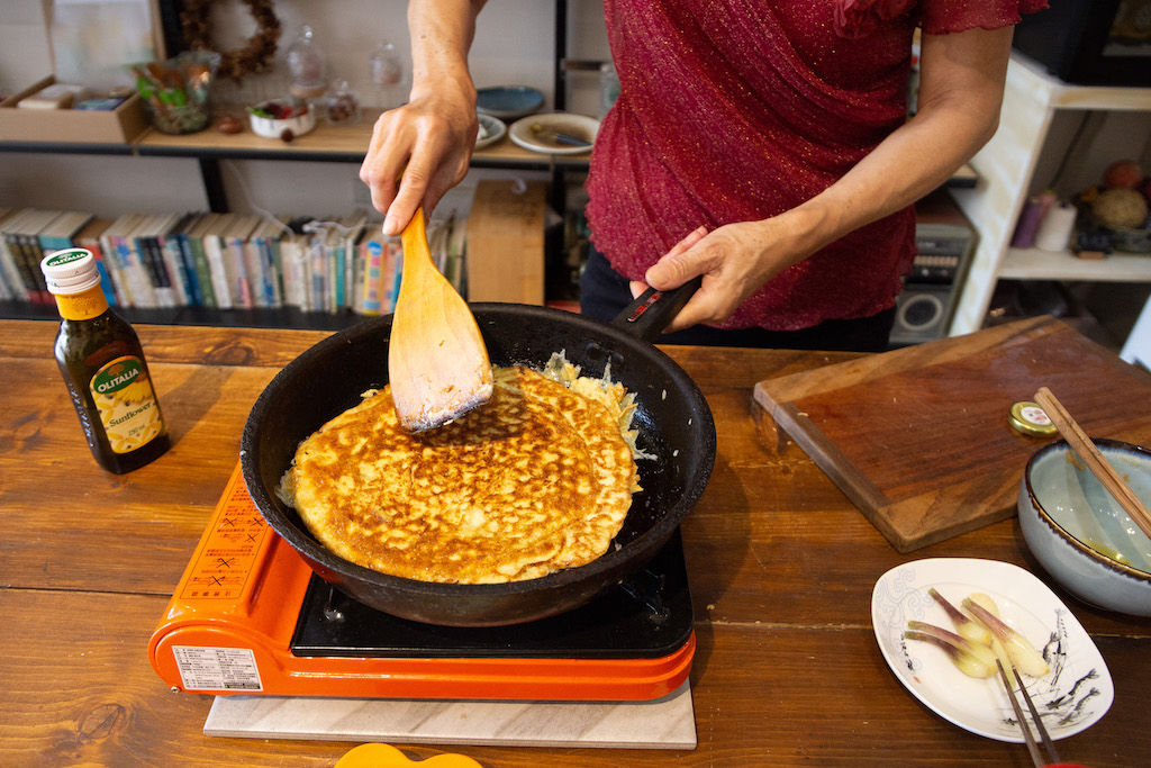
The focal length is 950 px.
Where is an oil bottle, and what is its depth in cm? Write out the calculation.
Position in the image: (102, 368)
Edge pixels: (63, 250), (139, 467)
Span in the image = √((139 - 63)² + (467 - 250)²) = 230 px
Actual span ≈ 16.0 cm
Distance from the camera = focal length × actual span / span in the image = 950 × 16.0 / 230 = 66.1 cm
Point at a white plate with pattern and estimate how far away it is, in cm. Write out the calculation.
Position in the image: (1021, 613)
Edge pixels: (873, 592), (1108, 705)
Span in the image = √((1108 - 873)² + (705 - 592)²) = 261 px
Actual span ≈ 16.1 cm
Distance from the camera = focal length × actual span / span in the image = 950 × 16.1 / 261 = 58.6 cm
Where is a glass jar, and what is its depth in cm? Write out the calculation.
Position in the image: (306, 64)
Edge pixels: (304, 25), (309, 97)
Span in the image = √((309 - 304)² + (97 - 25)²) = 72 px
Actual span ≈ 11.7 cm
Distance from the camera = focal length × actual span / span in the image = 950 × 11.7 / 72 = 154.4 cm
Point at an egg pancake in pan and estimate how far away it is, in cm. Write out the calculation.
Position in the image: (474, 481)
Edge pixels: (284, 498), (633, 461)
Span in the image = √((633 - 284)² + (498 - 461)²) = 351 px
Actual span ≈ 24.1 cm
Distance from the camera = focal length × actual span / span in the image = 950 × 24.1 / 351 = 65.2 cm
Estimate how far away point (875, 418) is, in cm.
77.3
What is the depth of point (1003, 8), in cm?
66.9
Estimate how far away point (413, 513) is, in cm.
63.1
